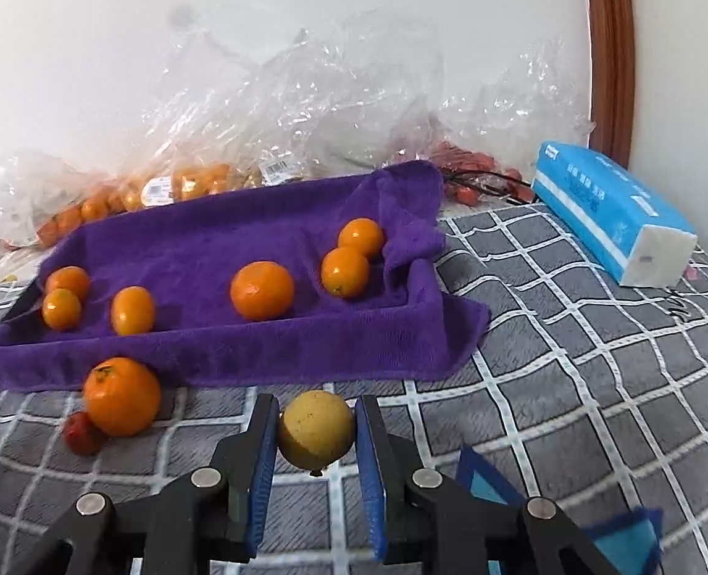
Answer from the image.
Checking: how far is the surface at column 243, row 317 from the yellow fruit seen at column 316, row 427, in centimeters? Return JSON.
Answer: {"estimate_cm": 14.2}
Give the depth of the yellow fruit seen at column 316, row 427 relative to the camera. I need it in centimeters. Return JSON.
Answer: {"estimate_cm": 10.4}
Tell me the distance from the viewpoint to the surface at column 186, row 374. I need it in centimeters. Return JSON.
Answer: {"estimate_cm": 19.2}
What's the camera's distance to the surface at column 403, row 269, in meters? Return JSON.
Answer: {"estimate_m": 0.232}
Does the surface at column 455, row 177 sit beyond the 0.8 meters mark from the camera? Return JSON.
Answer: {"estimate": false}
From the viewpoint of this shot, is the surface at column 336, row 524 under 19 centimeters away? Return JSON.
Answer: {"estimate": true}
